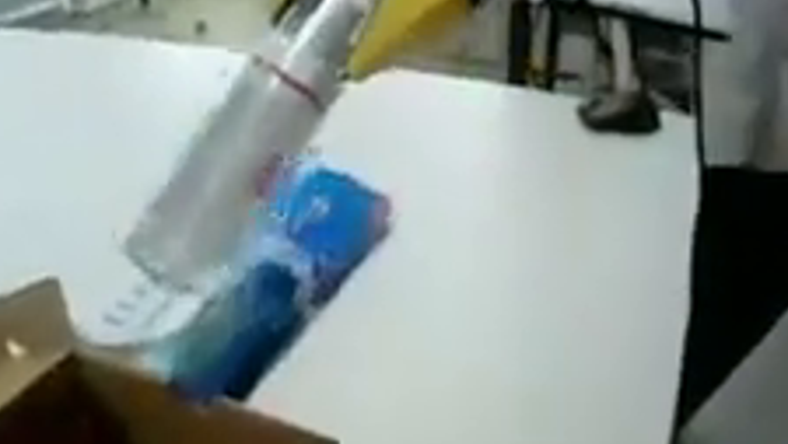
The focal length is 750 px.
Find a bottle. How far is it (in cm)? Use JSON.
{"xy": [187, 235], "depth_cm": 24.4}
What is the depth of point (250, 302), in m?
0.460
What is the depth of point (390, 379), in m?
0.460
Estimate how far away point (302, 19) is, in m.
0.243
